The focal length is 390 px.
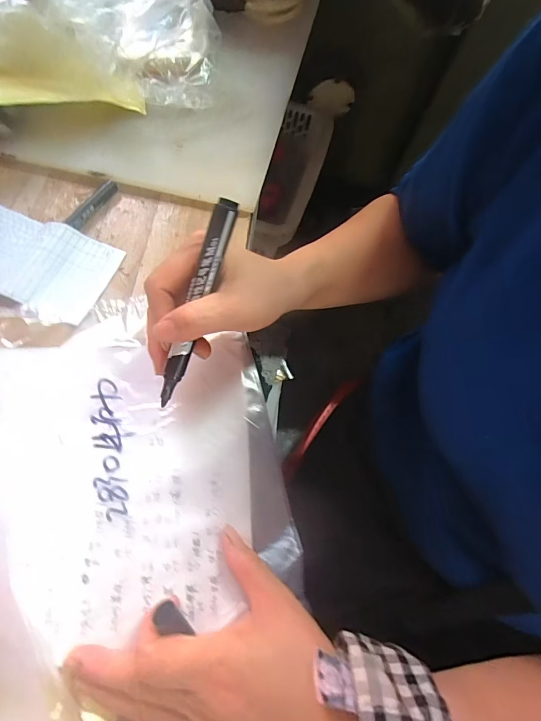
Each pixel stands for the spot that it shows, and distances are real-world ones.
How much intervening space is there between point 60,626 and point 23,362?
0.181m

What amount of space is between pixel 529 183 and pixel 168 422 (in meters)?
0.274

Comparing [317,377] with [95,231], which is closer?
[95,231]

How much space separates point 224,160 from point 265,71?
0.188 metres

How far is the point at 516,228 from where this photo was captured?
0.211 meters

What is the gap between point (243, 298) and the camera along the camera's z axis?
0.773ft

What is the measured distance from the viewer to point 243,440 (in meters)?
0.304

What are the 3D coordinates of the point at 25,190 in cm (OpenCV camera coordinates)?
(-26.7, -18.6, 38.1)

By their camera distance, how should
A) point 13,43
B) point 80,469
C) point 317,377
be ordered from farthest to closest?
point 317,377 → point 13,43 → point 80,469

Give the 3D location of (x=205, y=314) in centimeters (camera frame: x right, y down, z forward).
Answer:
(-3.9, -2.8, 22.1)

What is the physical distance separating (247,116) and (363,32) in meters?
0.649

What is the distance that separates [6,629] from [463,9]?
0.584 metres

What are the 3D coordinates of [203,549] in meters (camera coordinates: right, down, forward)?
(-0.048, 0.128, 0.278)

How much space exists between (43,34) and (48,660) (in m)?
0.529

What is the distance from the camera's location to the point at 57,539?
0.264 m

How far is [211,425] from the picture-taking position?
0.998 ft

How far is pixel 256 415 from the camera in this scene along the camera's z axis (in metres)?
0.306

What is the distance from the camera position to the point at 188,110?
41.4 cm

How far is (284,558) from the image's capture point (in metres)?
0.286

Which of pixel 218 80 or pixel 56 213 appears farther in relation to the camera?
pixel 218 80

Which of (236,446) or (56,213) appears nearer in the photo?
(236,446)

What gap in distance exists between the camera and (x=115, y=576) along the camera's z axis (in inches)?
10.42

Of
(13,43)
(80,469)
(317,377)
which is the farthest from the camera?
(317,377)
